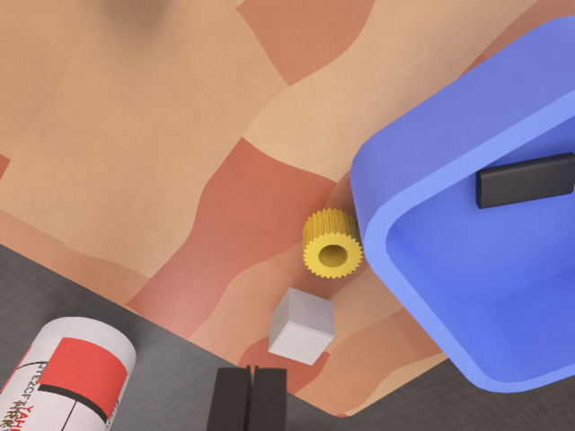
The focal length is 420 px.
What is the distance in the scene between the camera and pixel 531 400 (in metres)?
0.283

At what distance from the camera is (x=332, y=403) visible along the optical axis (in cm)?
28.9

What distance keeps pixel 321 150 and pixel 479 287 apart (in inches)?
4.58

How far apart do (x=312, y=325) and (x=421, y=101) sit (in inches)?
4.67

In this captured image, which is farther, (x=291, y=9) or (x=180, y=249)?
(x=180, y=249)

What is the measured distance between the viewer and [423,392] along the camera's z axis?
281 millimetres

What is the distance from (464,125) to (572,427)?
28.3cm

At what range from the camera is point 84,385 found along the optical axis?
219 millimetres

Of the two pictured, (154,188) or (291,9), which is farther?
(154,188)

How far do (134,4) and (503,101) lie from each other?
13.4 cm

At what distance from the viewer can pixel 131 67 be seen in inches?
6.54

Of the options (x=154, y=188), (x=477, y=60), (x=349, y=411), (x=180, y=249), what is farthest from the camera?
(x=349, y=411)

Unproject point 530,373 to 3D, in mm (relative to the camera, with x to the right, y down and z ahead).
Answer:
(111, 72, 190)

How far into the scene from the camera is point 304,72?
0.165 metres

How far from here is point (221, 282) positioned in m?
0.229

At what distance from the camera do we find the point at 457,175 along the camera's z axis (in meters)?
0.133

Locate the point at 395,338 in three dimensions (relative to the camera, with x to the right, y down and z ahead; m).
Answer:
(0.065, 0.073, 0.250)
